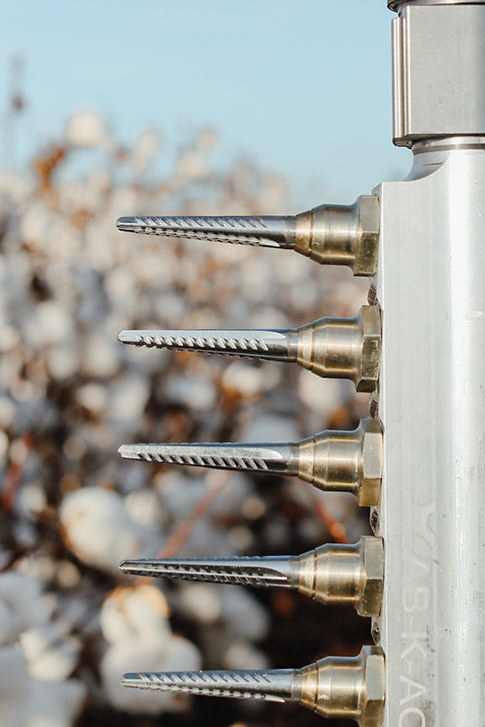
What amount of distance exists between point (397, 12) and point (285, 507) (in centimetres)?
196

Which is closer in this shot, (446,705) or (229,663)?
(446,705)

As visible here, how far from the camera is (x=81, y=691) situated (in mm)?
1375

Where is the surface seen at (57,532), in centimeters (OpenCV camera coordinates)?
(-27, 25, 186)

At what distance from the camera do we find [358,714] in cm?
53

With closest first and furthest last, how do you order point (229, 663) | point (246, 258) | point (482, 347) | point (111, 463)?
1. point (482, 347)
2. point (229, 663)
3. point (111, 463)
4. point (246, 258)

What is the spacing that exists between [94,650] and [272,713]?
33 cm

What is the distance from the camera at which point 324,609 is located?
229 centimetres

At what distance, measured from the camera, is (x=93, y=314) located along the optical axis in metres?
2.15

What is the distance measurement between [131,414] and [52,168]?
426 millimetres

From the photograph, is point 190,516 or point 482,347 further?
point 190,516

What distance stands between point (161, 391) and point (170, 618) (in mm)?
501

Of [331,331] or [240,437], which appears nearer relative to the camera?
[331,331]

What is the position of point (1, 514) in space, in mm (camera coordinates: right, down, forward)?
(-336, 208, 1769)

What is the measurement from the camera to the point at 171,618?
1827mm

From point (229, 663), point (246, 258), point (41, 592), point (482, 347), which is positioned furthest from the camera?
point (246, 258)

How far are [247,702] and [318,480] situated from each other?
1.50m

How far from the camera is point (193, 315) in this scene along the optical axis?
9.00 ft

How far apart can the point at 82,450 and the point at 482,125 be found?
1.71m

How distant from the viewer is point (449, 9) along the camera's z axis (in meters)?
0.50

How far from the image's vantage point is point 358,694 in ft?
1.73

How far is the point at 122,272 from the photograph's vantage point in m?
2.35

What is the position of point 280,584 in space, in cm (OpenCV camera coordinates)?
(2, 10, 55)
